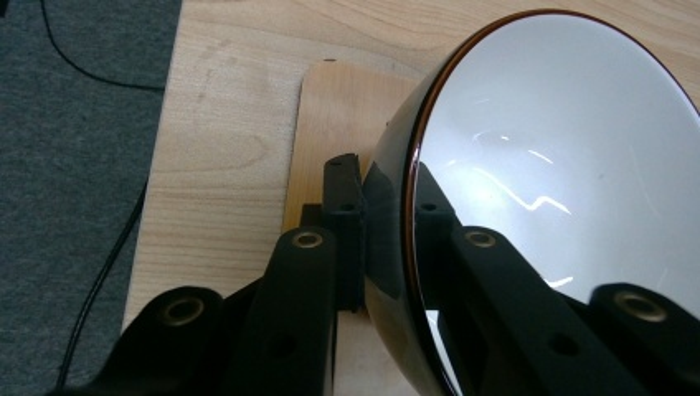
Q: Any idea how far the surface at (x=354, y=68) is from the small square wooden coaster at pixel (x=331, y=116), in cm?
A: 2.5 centimetres
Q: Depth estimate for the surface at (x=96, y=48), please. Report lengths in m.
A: 0.737 metres
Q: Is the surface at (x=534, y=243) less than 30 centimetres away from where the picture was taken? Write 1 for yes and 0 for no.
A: 1
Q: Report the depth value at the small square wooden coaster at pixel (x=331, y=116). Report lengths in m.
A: 0.153 metres
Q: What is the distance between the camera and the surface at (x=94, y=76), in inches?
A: 28.7 inches
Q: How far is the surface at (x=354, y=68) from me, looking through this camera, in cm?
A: 15.9 centimetres
